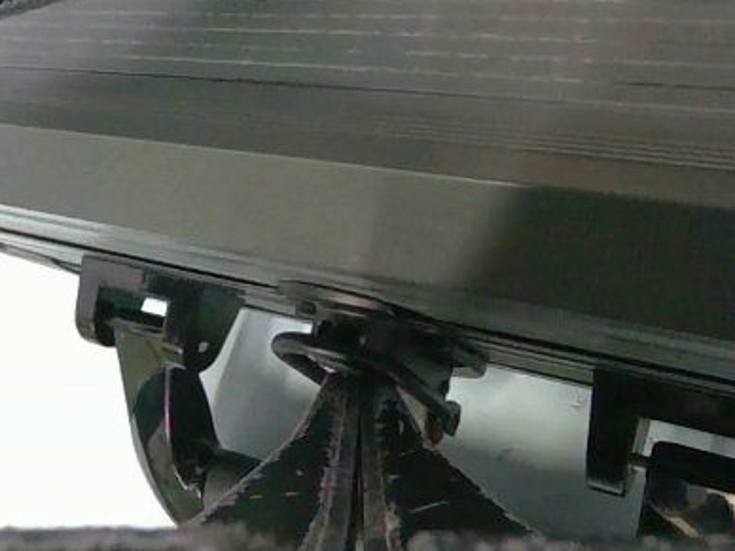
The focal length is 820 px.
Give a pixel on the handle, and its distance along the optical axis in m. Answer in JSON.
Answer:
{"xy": [173, 428], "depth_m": 0.189}

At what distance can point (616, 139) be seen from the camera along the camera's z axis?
0.09 meters

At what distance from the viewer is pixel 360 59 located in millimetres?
105

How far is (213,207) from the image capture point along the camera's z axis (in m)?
0.11

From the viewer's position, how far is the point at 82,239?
0.529 ft

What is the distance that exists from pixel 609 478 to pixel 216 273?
0.262 ft

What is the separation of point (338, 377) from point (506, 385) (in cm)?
5.9

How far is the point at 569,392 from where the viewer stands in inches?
7.03

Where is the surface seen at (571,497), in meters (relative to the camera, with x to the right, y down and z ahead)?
(0.043, 0.047, 0.173)

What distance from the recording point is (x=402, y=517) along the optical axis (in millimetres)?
82

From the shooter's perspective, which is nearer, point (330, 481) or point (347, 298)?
point (330, 481)

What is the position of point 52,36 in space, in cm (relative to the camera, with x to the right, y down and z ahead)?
(-5.2, -3.9, 13.3)

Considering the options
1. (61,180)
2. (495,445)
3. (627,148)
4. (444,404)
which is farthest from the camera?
(495,445)

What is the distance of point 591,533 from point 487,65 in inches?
4.38

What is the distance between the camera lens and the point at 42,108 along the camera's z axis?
129mm

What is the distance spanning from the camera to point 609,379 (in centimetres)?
13.1

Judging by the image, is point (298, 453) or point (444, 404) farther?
point (444, 404)
